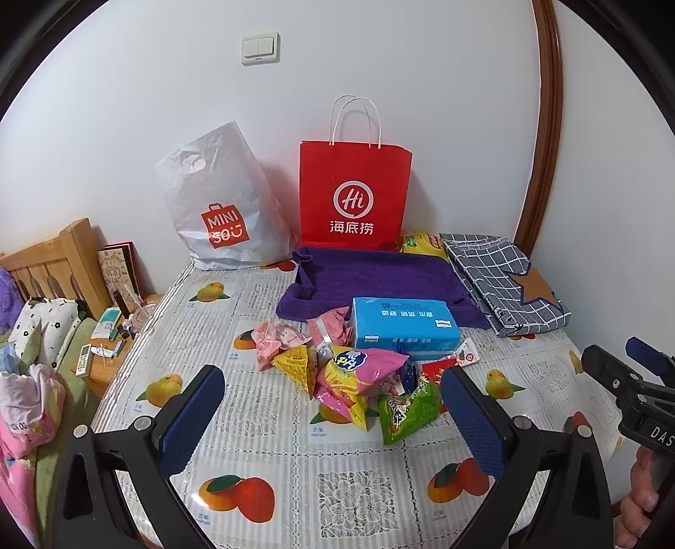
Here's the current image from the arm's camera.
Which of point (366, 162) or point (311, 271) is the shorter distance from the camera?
It's point (366, 162).
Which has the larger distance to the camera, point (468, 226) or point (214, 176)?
Probably point (468, 226).
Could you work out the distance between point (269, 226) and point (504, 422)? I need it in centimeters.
I'd say 53 cm.
